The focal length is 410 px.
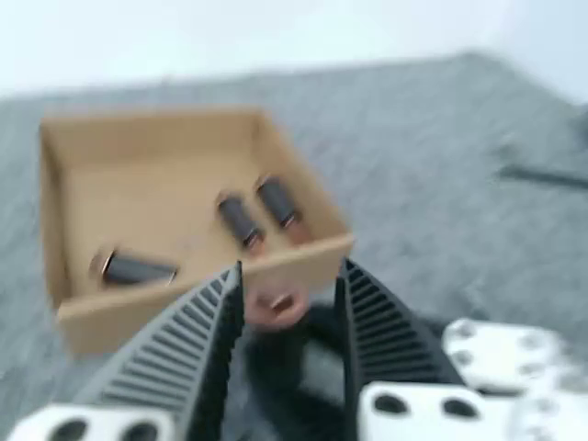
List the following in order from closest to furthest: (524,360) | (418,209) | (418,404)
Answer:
1. (418,404)
2. (524,360)
3. (418,209)

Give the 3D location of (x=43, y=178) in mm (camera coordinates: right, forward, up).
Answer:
(-139, 232, 24)

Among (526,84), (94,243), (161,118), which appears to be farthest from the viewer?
(526,84)

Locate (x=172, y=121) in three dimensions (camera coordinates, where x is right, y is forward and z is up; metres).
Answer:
(-0.088, 0.301, 0.073)

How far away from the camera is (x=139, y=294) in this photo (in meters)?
0.188

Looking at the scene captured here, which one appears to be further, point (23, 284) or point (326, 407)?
point (23, 284)

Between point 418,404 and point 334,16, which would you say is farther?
point 334,16

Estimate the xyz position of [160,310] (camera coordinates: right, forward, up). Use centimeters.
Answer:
(-6.4, 20.1, -4.2)

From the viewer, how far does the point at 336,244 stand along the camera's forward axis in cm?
23.3

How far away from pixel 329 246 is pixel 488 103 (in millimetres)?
428

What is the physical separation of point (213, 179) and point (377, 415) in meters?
0.266

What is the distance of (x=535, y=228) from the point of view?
35.0cm

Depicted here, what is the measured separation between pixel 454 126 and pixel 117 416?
0.478m

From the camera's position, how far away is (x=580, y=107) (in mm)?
588

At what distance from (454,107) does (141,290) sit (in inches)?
18.00

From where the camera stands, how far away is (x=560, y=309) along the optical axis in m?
0.282

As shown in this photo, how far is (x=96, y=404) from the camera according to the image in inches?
2.97

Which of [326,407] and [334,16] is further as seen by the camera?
[334,16]

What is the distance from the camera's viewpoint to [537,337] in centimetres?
11.8

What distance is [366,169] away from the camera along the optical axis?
372 mm

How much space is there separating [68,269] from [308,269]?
5.28 inches

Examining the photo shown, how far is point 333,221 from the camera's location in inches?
10.19

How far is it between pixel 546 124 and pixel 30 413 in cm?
59.0
